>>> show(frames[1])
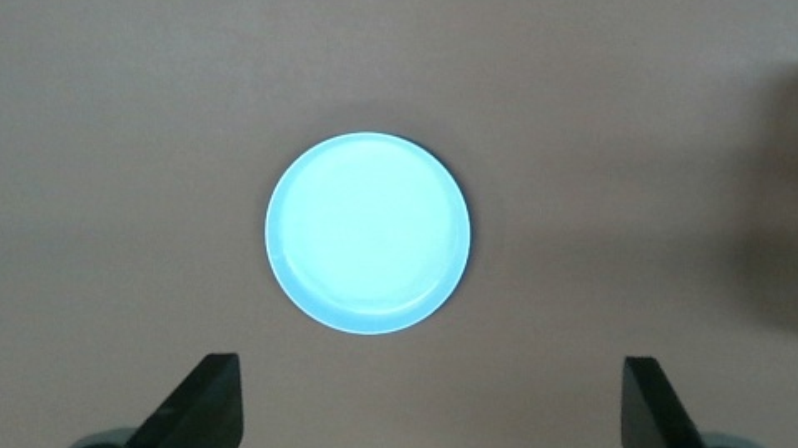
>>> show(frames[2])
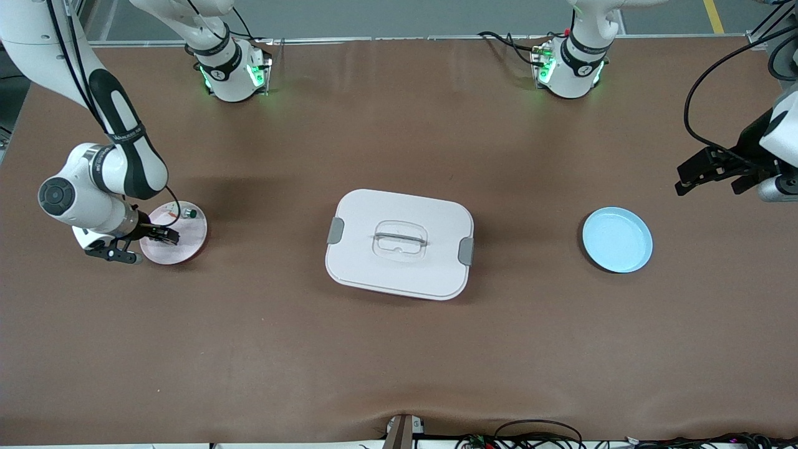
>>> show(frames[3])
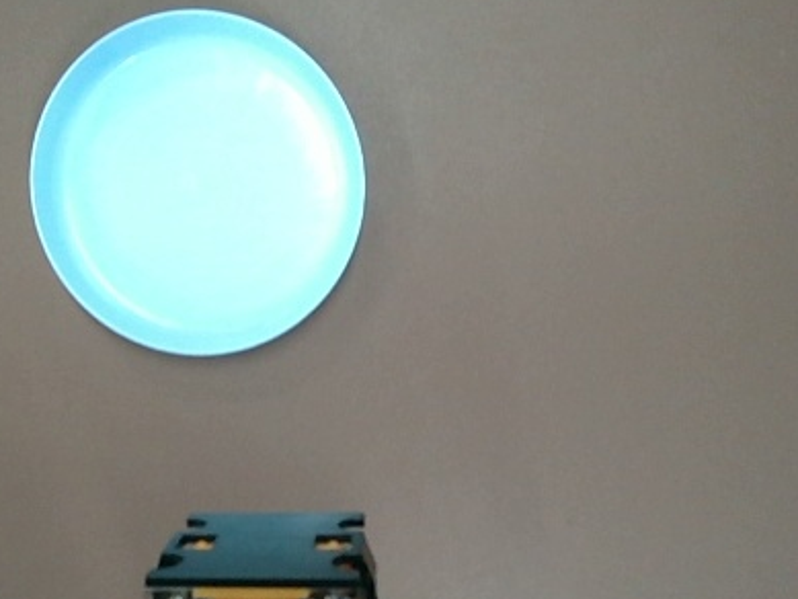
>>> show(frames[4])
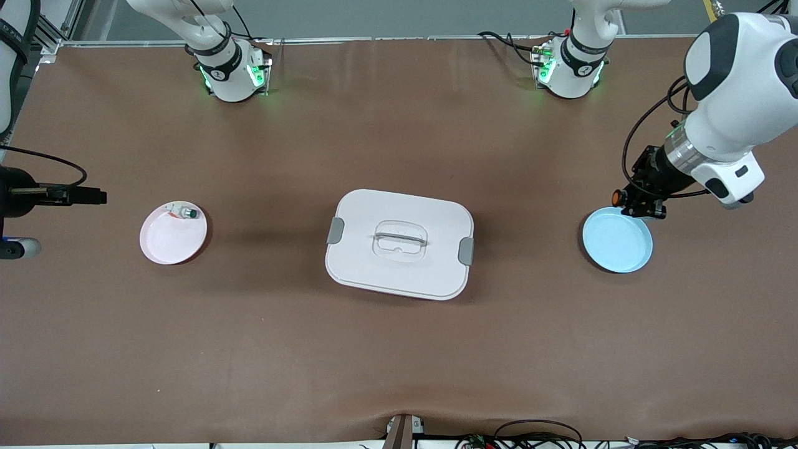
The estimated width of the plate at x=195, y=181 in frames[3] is 18.6 cm.
